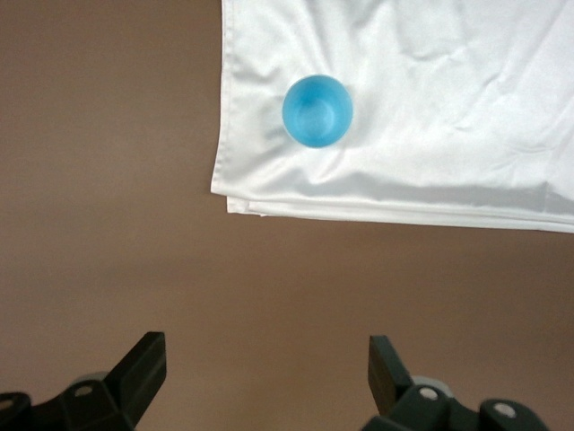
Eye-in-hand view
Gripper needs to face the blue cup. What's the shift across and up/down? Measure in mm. You point straight at the blue cup after moving 41 mm right and 168 mm up.
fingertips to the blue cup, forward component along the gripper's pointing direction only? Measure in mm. Looking down the gripper's axis, the fingertips are behind the blue cup by 234 mm.
